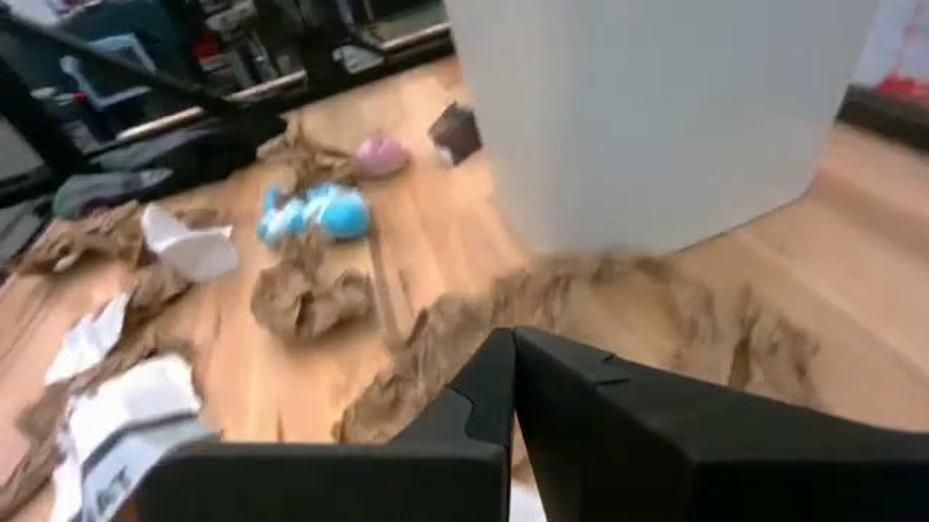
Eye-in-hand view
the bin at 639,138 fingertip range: 6.2 in
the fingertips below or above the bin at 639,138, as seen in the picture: below
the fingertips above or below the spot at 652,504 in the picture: above
